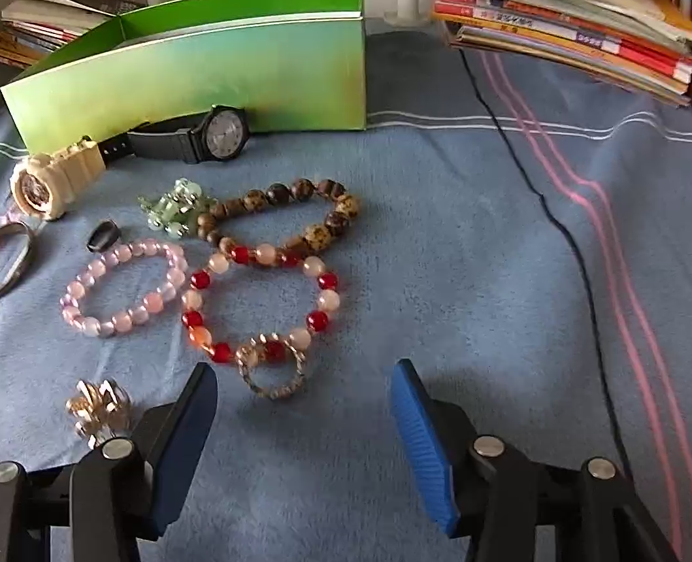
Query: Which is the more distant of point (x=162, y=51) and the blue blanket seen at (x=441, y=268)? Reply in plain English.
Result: I'd go with point (x=162, y=51).
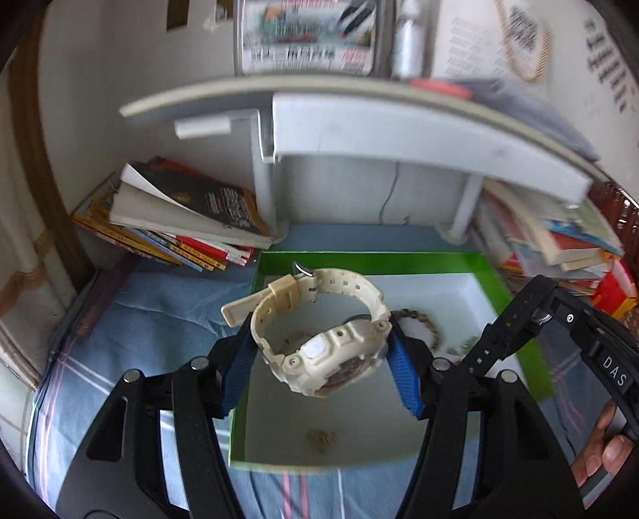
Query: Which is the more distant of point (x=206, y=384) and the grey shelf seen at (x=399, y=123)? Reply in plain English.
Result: I'd go with the grey shelf seen at (x=399, y=123).
